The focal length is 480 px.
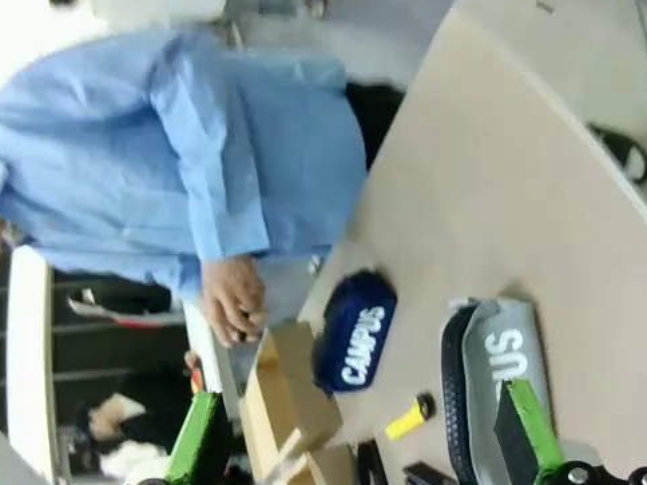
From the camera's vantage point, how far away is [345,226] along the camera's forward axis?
0.838 metres

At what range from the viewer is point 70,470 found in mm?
5119

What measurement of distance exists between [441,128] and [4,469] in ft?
14.713

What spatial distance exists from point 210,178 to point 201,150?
0.046 m

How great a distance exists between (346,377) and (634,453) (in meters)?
0.480

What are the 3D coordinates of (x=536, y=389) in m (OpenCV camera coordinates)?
(0.208, 0.141, 0.427)

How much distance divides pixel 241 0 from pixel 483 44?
243.9cm

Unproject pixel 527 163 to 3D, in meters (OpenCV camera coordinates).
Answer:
(0.205, -0.082, 0.459)

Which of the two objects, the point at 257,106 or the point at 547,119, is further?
the point at 257,106

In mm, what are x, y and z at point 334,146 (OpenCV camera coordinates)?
(19, -163, 816)

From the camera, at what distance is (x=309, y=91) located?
80.3 cm

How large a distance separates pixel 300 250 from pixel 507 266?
1.518 feet

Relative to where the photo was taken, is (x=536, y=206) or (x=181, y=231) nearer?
(x=536, y=206)

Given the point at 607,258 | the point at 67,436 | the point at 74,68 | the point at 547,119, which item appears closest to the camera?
the point at 607,258

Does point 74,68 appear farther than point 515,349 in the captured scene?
Yes

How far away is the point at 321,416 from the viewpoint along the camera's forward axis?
870 millimetres

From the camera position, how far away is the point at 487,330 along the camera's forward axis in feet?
1.473

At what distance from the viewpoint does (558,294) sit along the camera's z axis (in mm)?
428

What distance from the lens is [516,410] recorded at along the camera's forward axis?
116 mm

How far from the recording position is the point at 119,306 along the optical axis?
400.6cm

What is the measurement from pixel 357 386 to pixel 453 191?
1.204 feet

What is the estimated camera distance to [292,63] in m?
0.810

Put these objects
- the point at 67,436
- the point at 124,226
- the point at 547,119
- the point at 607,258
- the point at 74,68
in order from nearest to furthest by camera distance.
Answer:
1. the point at 607,258
2. the point at 547,119
3. the point at 74,68
4. the point at 124,226
5. the point at 67,436
